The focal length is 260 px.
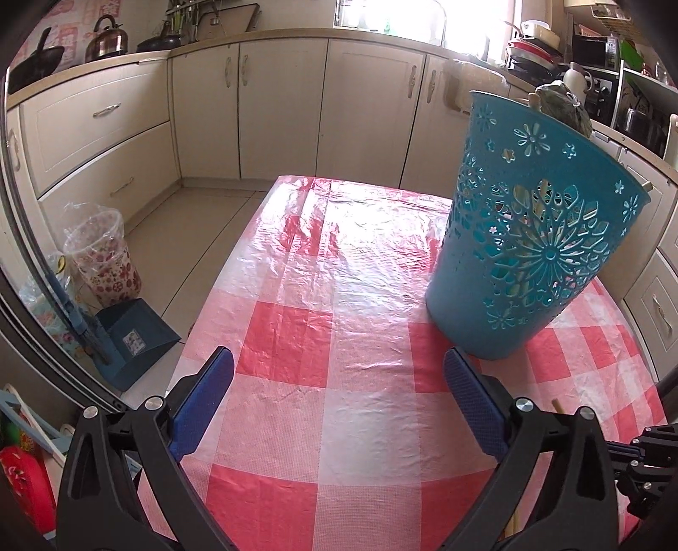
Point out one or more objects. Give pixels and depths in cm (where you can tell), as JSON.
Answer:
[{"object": "floral bin", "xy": [106, 263]}, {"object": "blue dustpan", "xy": [131, 339], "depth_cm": 54.1}]

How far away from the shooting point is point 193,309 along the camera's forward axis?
2.239 feet

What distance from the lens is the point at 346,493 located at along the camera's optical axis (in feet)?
0.315

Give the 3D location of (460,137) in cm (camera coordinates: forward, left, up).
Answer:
(87.0, -50.1, 56.2)

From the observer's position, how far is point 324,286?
198mm

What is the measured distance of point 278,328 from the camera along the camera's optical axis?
0.165 m

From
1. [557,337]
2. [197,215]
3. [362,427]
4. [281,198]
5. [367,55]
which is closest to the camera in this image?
[362,427]

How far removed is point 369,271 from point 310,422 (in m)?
0.131

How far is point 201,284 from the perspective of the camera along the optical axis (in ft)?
2.479

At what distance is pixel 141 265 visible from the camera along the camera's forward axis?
771mm

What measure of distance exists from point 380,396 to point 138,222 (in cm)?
125.8

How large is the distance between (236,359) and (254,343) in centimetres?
1.6

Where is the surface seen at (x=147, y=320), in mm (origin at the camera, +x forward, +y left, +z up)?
(597, 543, -130)

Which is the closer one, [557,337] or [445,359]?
[445,359]

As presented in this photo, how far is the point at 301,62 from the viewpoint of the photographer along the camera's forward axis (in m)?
0.751

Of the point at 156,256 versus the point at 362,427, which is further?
the point at 156,256

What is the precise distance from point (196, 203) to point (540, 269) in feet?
4.272

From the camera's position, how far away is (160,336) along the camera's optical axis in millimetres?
573
